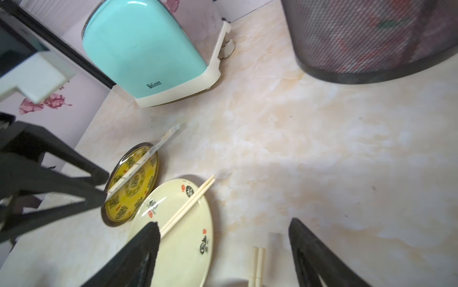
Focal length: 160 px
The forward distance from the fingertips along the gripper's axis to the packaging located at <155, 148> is 200 mm.
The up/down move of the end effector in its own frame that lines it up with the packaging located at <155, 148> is 63 mm down.
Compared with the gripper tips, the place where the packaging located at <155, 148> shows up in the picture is higher.
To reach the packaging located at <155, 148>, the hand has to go left.
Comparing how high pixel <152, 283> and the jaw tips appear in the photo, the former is lower.
